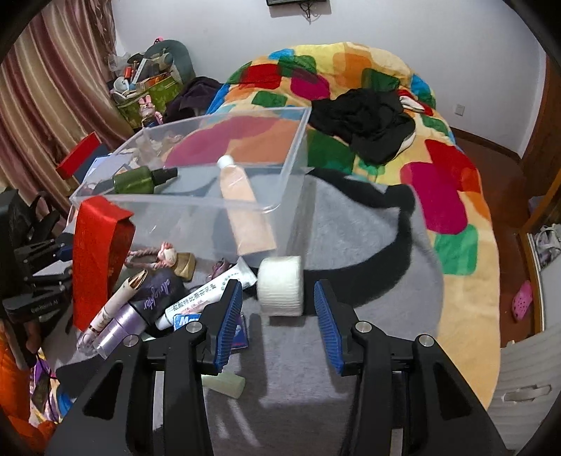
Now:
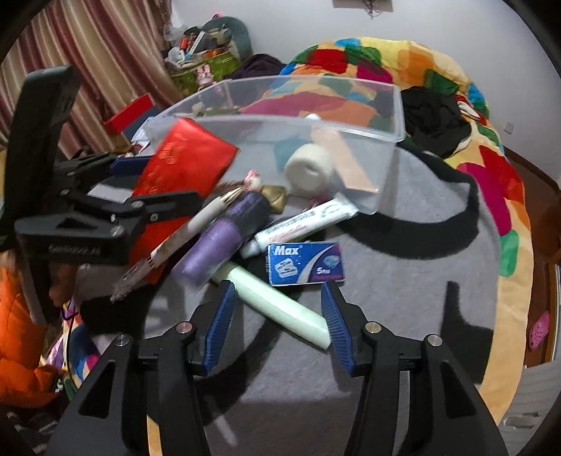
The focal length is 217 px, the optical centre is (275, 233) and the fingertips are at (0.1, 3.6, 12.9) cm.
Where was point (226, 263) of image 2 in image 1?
[141, 336]
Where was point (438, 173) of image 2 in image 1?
[361, 200]
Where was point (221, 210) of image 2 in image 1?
[131, 296]
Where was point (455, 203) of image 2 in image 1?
[380, 235]
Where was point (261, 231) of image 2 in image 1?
[170, 307]
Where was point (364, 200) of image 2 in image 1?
[266, 259]
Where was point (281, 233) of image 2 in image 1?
[186, 308]
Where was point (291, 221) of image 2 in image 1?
[194, 295]
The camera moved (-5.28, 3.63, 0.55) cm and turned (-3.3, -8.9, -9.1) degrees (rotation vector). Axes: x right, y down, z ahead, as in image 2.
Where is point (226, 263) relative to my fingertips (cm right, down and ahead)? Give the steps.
In image 1: (141, 336)
Lens distortion: too large to triangulate
Depth ≈ 13.5 cm
Right of the camera = (x - centre x) × depth / focal length = (226 - 275) × 13.5 / 217 = -3.0 cm
Down from the camera = (y - centre y) × depth / focal length = (263 - 233) × 13.5 / 217 = 1.9 cm
From the fingertips = (right, down, depth) - fingertips = (-3.0, 1.9, 13.5) - (0.1, 3.6, 12.9) = (-3.1, -1.7, 0.6) cm
If I closed now, would that point be between the fingertips? maybe
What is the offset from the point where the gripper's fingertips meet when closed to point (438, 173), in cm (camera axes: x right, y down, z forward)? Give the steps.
In image 1: (361, 200)
Lens distortion: too large to triangulate
Depth ≈ 17.2 cm
Right of the camera ≈ 16.9 cm
Down from the camera ≈ -6.2 cm
From the fingertips = (right, down, depth) - fingertips = (16.9, -6.2, 17.2) - (0.1, 3.6, 12.9) = (16.8, -9.8, 4.3) cm
If I closed now, would that point be between the fingertips? no
